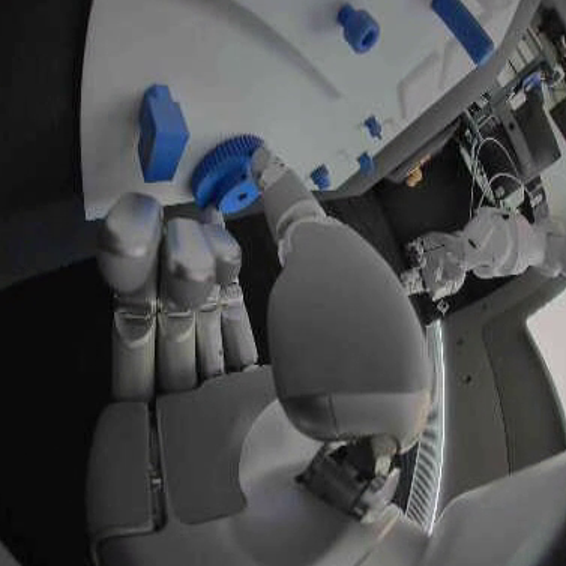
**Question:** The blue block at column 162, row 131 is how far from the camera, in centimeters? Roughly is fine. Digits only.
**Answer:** 5

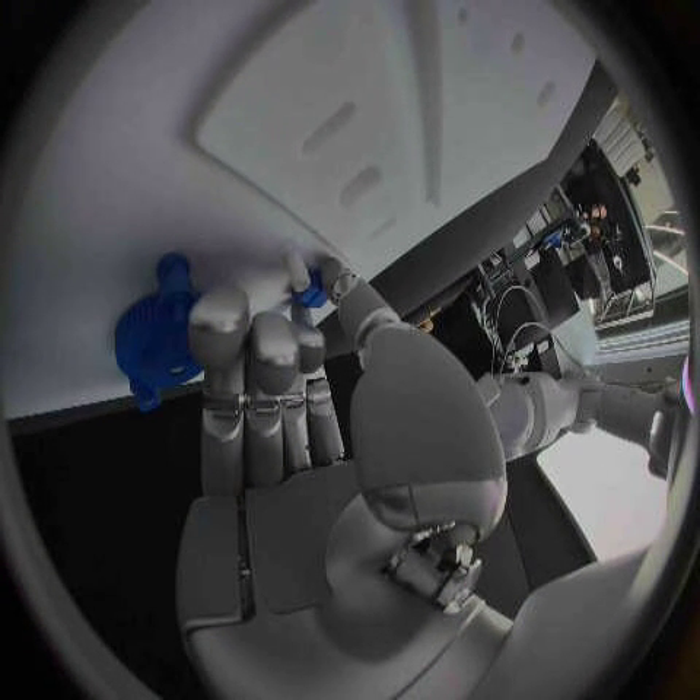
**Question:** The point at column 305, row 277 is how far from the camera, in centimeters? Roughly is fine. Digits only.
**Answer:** 9

